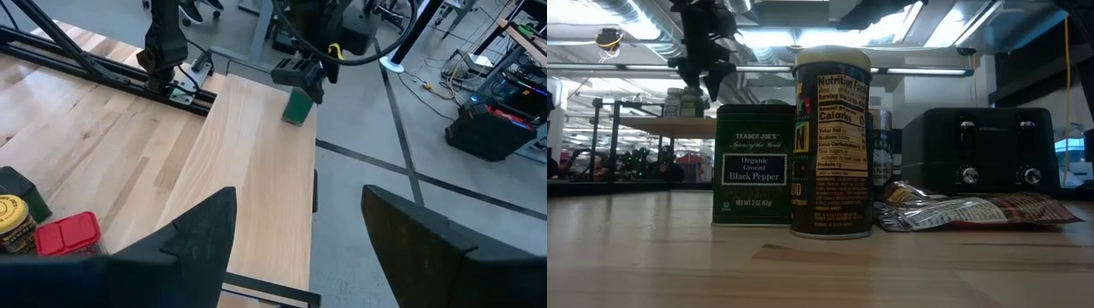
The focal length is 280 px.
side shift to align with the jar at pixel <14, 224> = 31.8 cm left
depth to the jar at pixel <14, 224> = 32.8 cm
